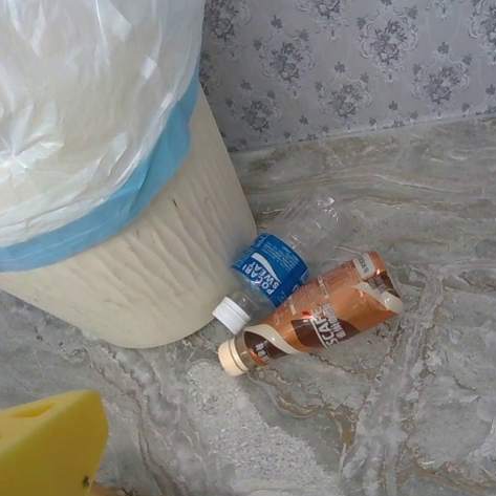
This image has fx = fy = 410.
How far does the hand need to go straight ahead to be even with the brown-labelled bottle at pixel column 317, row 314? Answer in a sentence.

Depth-wise, along the approach, the brown-labelled bottle at pixel column 317, row 314 lies in front of the fingers by 0.210 m.

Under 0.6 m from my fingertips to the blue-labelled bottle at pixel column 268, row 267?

Yes

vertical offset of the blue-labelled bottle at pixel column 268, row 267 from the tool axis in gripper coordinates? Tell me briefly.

It's 0.094 m down.

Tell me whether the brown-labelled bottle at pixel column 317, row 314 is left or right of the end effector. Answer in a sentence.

The side of the gripper that the brown-labelled bottle at pixel column 317, row 314 is on is the right.

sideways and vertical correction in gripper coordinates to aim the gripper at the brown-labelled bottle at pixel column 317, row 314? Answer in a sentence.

It's 0.012 m right and 0.115 m down in the gripper's frame.

